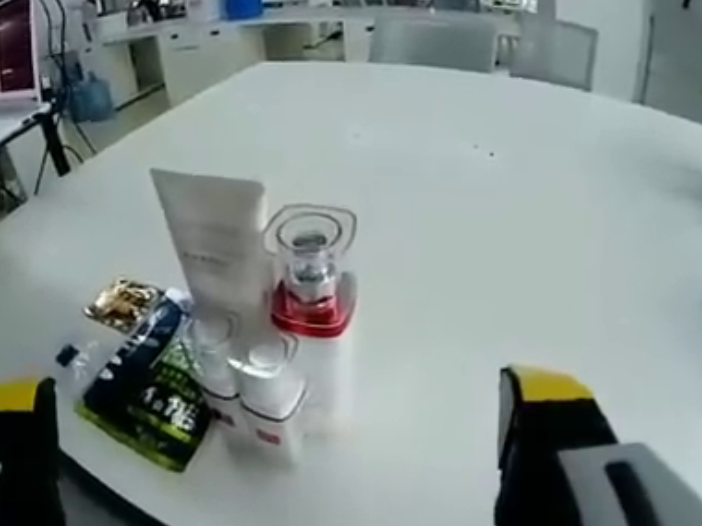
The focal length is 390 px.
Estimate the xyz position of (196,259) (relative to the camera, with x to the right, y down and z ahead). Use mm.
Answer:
(-75, -1, 180)

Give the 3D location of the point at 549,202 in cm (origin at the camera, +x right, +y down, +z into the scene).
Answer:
(27.3, -7.1, 47.6)

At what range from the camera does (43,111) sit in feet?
1.567

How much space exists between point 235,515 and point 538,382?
0.678 feet

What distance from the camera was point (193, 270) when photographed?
0.608 ft

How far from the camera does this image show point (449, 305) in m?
0.349

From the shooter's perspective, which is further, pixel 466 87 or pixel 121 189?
pixel 466 87

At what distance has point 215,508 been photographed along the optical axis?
20.7 cm

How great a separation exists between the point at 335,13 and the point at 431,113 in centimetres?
215.5

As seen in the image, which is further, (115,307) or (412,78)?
(412,78)

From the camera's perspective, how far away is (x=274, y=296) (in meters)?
0.183

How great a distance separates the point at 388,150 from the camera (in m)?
0.590

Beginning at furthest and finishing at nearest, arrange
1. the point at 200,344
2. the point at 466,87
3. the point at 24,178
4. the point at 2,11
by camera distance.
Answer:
1. the point at 24,178
2. the point at 466,87
3. the point at 2,11
4. the point at 200,344

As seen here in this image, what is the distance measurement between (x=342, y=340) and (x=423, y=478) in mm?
130

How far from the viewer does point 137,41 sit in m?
2.880

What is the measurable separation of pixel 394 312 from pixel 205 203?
22.1 cm

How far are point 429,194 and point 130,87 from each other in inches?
146.87

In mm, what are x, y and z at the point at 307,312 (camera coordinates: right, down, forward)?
(-19, 23, 176)

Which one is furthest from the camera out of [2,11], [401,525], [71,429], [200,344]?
[2,11]

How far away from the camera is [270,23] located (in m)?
2.217

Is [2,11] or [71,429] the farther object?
[2,11]

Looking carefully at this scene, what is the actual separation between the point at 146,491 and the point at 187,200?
0.204 meters

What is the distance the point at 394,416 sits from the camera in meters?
0.267
